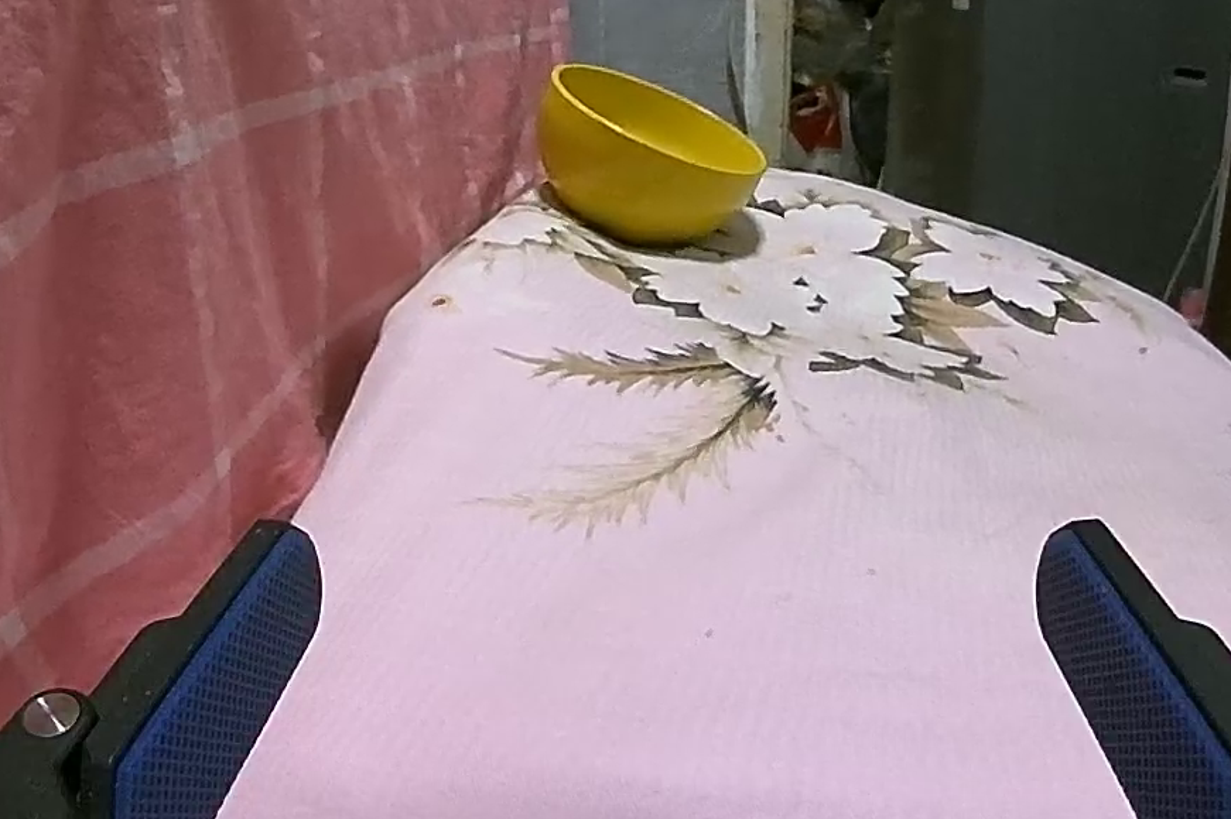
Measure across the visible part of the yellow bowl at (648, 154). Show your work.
Actual size ≈ 12.6 cm
Edges: (536, 121), (746, 205)
Apparent size = sqrt((746 - 536)^2 + (205 - 121)^2) = 226 px
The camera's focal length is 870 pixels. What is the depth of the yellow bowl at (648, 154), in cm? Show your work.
Depth = focal length * actual size / apparent size = 870 * 12.6 / 226 = 48.5 cm
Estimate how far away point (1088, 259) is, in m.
1.331
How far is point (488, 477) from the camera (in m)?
0.271
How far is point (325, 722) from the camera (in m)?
0.171
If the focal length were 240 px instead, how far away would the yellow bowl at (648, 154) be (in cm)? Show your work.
Depth = focal length * actual size / apparent size = 240 * 12.6 / 226 = 13.4 cm
